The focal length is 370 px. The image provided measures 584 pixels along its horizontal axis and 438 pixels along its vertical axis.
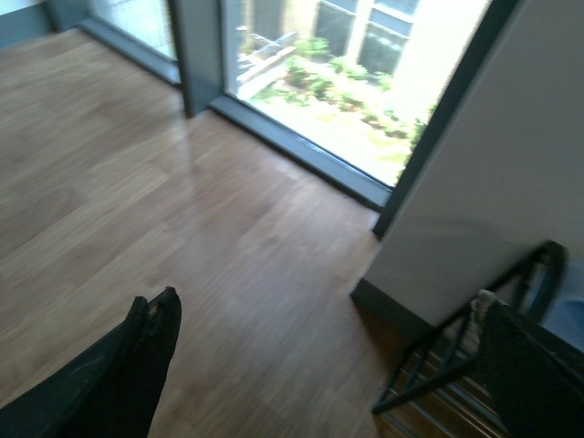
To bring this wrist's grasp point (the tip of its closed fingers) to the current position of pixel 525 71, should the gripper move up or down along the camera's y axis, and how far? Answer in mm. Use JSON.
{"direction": "up", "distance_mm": 183}

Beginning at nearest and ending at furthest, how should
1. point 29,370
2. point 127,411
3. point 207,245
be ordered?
point 127,411
point 29,370
point 207,245

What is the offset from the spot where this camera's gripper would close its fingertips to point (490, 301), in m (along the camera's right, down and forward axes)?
(0.041, -0.002, -0.010)

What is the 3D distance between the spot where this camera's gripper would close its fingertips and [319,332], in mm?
793

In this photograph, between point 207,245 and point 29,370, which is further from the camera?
point 207,245

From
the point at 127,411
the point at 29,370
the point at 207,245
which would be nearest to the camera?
the point at 127,411

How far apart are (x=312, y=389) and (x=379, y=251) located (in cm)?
33.2

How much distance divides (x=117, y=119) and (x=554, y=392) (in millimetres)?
1375

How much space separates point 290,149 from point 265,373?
2.363 feet

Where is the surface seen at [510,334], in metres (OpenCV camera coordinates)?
(0.050, 0.025, 0.083)

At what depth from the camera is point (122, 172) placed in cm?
108.4

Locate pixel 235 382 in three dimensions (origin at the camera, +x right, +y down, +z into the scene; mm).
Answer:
(-117, 334, 760)

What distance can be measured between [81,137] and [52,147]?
0.288 feet

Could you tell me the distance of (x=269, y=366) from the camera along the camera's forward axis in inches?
31.18

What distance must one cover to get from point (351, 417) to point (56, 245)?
810mm

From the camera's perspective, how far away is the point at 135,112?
4.145ft

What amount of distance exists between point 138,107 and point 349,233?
86.5 cm

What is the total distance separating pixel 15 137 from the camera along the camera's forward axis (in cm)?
110.4

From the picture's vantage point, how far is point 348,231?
1065 mm

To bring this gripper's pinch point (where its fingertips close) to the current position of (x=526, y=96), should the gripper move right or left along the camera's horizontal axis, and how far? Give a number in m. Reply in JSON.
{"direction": "right", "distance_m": 0.250}

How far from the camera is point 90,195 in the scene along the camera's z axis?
39.89 inches

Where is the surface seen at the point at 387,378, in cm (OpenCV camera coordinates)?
(21.5, 34.7, 81.4)

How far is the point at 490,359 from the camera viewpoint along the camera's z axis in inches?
3.55

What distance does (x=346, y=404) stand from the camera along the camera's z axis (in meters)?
0.765

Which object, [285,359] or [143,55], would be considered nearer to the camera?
[285,359]

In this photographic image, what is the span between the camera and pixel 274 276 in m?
0.937
